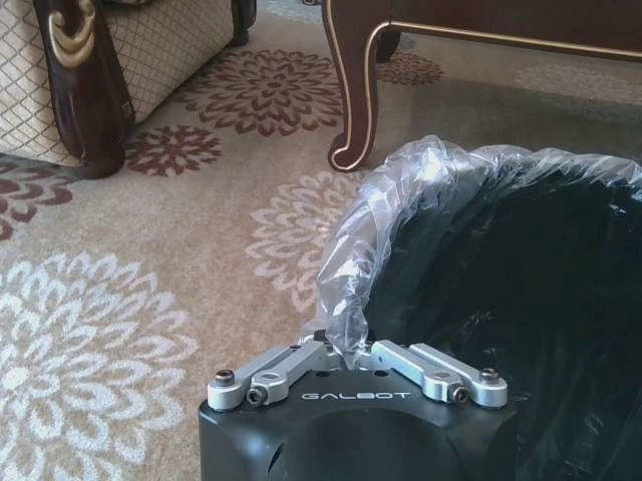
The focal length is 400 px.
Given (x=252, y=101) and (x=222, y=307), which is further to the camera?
(x=252, y=101)

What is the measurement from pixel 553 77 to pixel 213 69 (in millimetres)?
1157

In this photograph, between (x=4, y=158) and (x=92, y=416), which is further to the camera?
(x=4, y=158)

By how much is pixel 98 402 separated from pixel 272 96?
90.4 centimetres

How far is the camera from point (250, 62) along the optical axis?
1.29 m

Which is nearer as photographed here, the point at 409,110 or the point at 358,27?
the point at 358,27

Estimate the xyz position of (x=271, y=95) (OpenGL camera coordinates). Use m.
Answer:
(-0.150, 0.435, -1.131)

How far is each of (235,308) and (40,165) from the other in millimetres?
575

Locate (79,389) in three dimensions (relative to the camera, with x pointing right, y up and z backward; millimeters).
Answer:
(-315, -184, -507)

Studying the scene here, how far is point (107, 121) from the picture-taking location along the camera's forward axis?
2.500 ft

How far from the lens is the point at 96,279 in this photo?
63.5 centimetres

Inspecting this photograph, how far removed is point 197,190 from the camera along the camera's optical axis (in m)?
0.81

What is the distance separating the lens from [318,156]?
36.39 inches

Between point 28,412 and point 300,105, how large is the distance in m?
0.91

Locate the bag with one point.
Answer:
(401, 200)

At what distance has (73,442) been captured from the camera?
18.22 inches

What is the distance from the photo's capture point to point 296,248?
2.340 ft

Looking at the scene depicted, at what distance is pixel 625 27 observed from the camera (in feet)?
1.97
